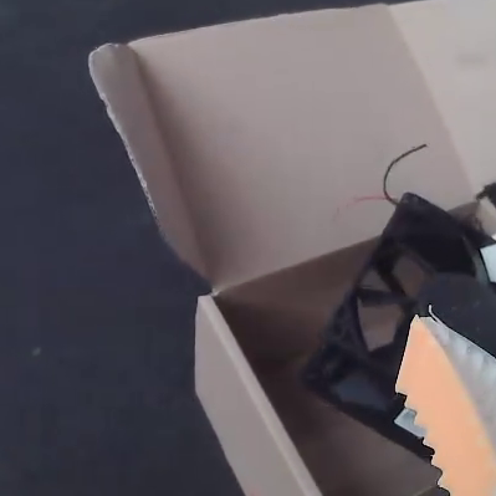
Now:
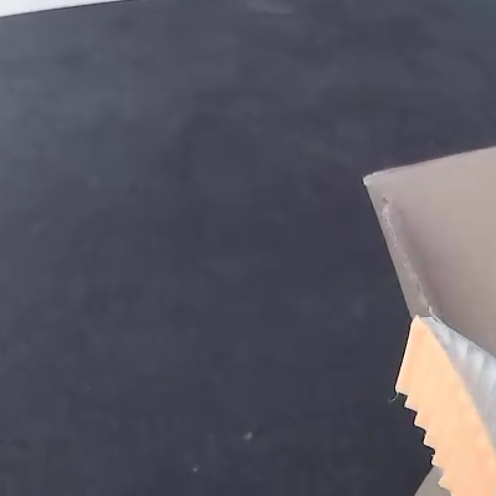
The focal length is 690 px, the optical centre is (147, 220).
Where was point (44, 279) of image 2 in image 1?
out of view
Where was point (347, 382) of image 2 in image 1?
[132, 289]
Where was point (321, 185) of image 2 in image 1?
[101, 105]
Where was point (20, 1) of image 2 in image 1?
out of view
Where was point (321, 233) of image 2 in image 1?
[101, 150]
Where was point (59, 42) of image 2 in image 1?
out of view
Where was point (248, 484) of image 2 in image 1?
[43, 398]
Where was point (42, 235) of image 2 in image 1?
out of view
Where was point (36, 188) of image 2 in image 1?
out of view
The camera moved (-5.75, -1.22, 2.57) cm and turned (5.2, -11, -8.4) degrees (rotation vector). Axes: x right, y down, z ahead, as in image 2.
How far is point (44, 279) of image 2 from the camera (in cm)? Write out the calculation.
Match in image 1: out of view, so can't triangulate
Estimated depth ≈ 46.7 cm
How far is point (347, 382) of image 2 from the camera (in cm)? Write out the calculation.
Match in image 1: (132, 289)
Lens distortion: too large to triangulate
Estimated depth ≈ 38.6 cm
